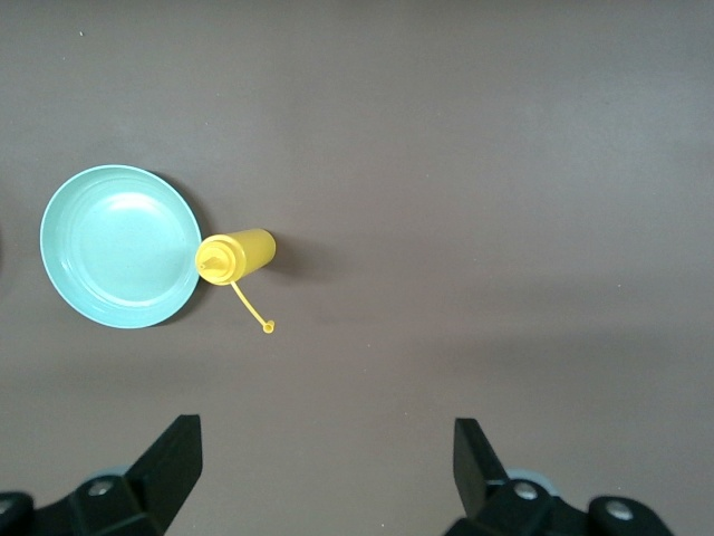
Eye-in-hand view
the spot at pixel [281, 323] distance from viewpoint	556 millimeters
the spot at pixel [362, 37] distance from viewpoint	499 millimeters
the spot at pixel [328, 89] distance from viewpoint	509 millimeters
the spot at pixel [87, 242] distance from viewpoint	538 millimeters
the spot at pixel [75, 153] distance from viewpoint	528 millimeters
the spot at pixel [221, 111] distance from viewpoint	516 millimeters
